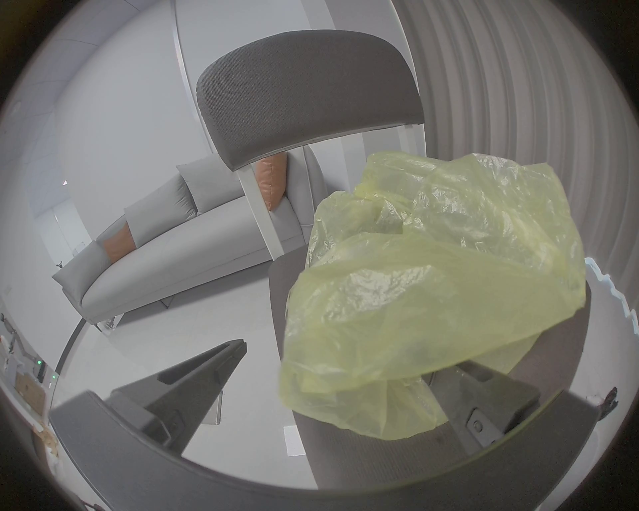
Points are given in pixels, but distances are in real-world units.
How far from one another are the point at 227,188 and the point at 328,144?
0.723 meters

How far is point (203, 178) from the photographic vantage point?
0.987 metres

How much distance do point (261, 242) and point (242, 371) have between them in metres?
0.579

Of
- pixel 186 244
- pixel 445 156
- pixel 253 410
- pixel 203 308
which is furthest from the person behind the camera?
pixel 445 156

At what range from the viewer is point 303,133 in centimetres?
22.4

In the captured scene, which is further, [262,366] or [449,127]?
[449,127]

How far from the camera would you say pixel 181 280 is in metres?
0.832

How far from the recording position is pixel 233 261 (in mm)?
865

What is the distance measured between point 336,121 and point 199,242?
83.4 cm

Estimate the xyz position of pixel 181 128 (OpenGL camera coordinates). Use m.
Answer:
(-1.145, 1.055, -0.965)

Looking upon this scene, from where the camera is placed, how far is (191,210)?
3.622ft

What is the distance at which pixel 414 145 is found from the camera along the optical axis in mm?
311

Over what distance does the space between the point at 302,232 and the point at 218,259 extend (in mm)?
459

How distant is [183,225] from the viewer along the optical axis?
1038 millimetres

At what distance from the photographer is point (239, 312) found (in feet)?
2.672

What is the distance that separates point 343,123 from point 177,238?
3.499 feet

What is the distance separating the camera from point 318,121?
0.719 feet

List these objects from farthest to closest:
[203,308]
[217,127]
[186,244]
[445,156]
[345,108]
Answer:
[445,156]
[203,308]
[186,244]
[345,108]
[217,127]

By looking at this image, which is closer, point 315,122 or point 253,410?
point 315,122

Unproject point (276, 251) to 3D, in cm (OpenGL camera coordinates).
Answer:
(-8.2, 0.9, -32.0)

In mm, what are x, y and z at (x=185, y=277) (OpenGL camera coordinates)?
(-769, -119, -826)

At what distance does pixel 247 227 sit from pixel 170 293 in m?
0.724

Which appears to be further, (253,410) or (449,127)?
(449,127)
